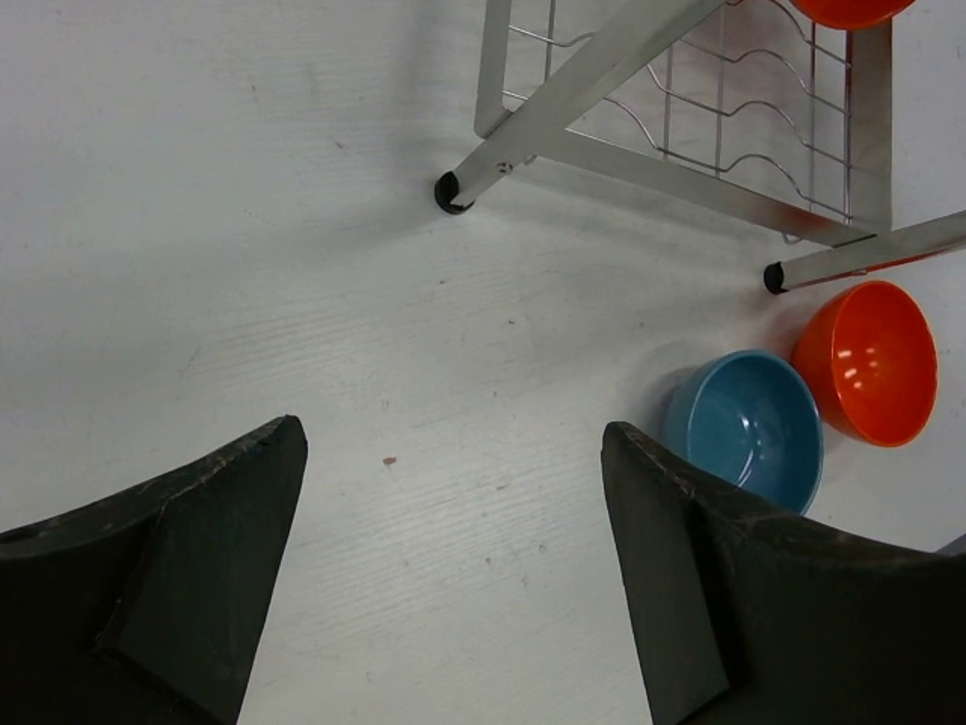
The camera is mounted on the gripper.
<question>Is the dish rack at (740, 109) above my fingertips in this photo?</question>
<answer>Yes.</answer>
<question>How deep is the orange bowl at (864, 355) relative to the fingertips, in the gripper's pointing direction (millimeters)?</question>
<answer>About 201 millimeters, forward only.</answer>
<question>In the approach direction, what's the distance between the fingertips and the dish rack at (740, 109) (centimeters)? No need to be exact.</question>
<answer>Still 34 centimeters.</answer>
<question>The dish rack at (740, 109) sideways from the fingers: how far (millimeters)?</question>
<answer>Roughly 202 millimeters to the right.</answer>
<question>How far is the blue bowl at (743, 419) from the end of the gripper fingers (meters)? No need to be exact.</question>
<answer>0.32 meters in a straight line.</answer>
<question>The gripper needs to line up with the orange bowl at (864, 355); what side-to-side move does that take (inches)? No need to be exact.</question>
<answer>From here, 12 inches to the right.</answer>
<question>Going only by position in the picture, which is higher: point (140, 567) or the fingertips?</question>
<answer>The fingertips are higher in the picture.</answer>
